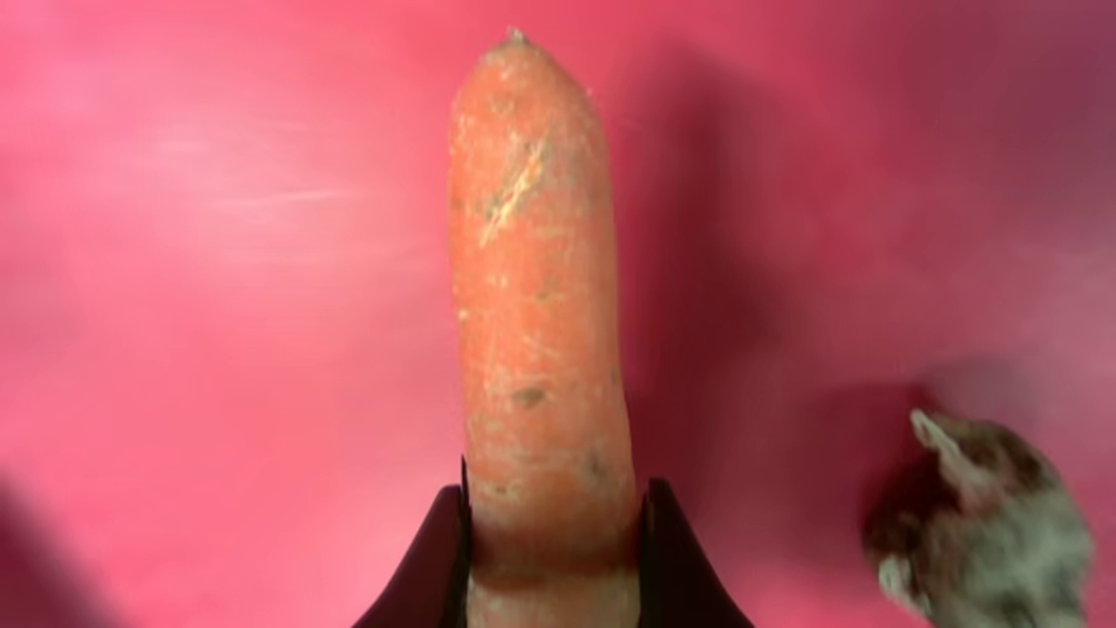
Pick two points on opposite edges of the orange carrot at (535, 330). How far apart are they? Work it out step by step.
Physical size ≈ 2.1 cm
Opposite edges: (461, 334), (616, 327)
Size in pixels = √((616 - 461)² + (334 - 327)²) = 155 px
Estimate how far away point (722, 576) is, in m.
0.130
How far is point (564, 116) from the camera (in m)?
0.070
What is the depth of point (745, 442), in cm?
11.9
